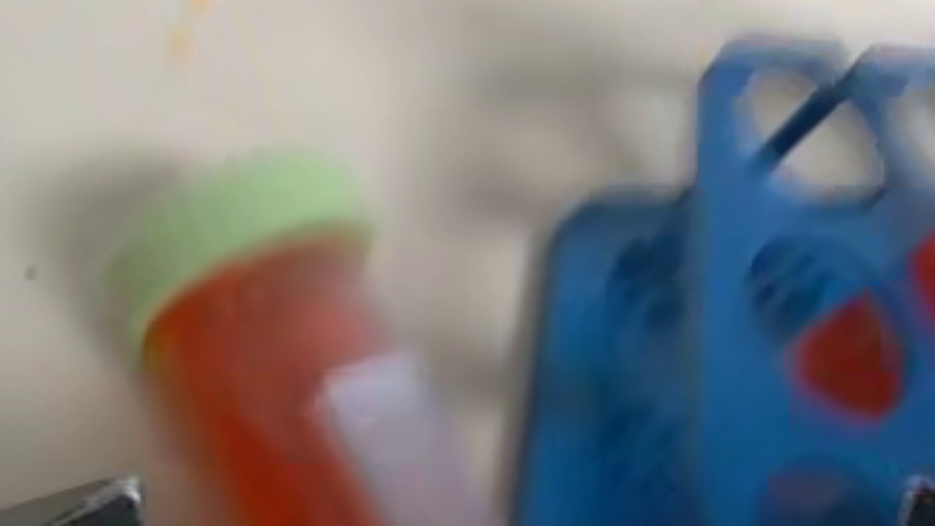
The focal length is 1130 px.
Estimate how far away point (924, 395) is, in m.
0.163
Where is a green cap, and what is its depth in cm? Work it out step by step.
Location: (267, 201)
Edges: (108, 290), (349, 177)
Size in pixels = √((349 − 108)² + (290 − 177)²) = 266 px
Physical size ≈ 3.7 cm
Distance from the camera = focal length × physical size / size in pixels = 1130 × 3.7 / 266 = 15.7 cm
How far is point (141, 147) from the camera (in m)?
0.171
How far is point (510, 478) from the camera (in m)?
0.177
